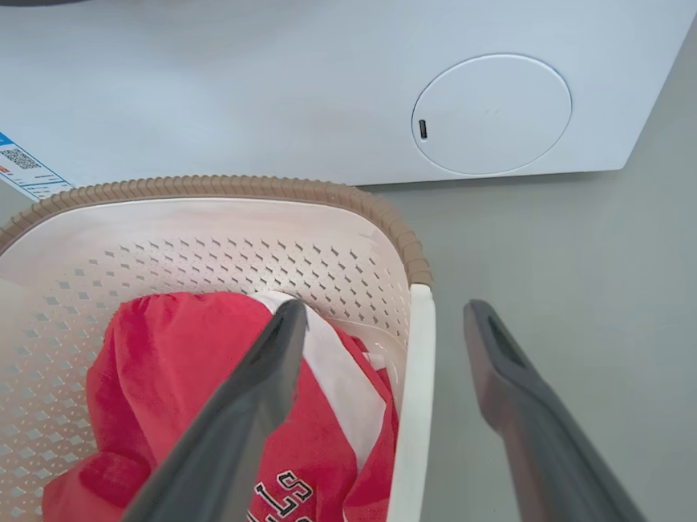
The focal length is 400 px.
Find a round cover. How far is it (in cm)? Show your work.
Location: (491, 113)
Edges: (412, 114), (570, 114)
Size in the image = 570 − 412 = 158 px
Physical size ≈ 11.8 cm
Depth = focal length × physical size ÷ size in the image = 400 × 11.8 ÷ 158 = 29.9 cm
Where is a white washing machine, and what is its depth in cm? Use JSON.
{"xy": [265, 75], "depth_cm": 28.7}
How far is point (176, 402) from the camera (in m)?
0.237
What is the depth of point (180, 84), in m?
0.298
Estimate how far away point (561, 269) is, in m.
0.327
